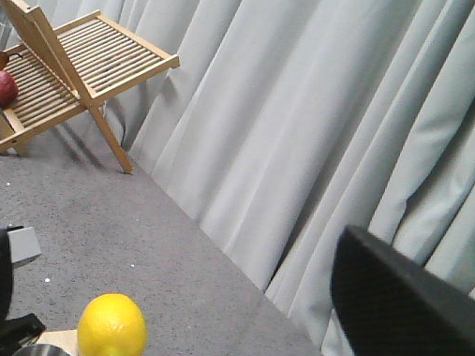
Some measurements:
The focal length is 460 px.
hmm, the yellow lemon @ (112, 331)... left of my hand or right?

left

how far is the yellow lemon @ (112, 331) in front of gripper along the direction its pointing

about 0.225 m

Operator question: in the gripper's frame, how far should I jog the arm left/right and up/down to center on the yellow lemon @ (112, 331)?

left 0.057 m, down 0.236 m

